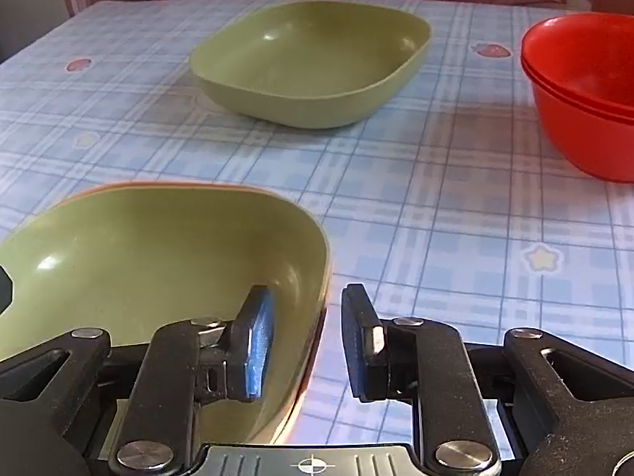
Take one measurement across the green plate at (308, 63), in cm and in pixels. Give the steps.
Actual size ≈ 15.0 cm
Opposite edges: (189, 64), (420, 64)
Apparent size = 420 - 189 = 231 px
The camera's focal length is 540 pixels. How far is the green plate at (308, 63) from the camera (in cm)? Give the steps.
Depth = focal length × actual size / apparent size = 540 × 15.0 / 231 = 35.1 cm
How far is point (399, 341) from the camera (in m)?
0.096
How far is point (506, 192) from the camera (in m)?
0.257
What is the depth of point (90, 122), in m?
0.368
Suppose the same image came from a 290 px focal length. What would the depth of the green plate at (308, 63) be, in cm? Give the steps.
Depth = focal length × actual size / apparent size = 290 × 15.0 / 231 = 18.8 cm
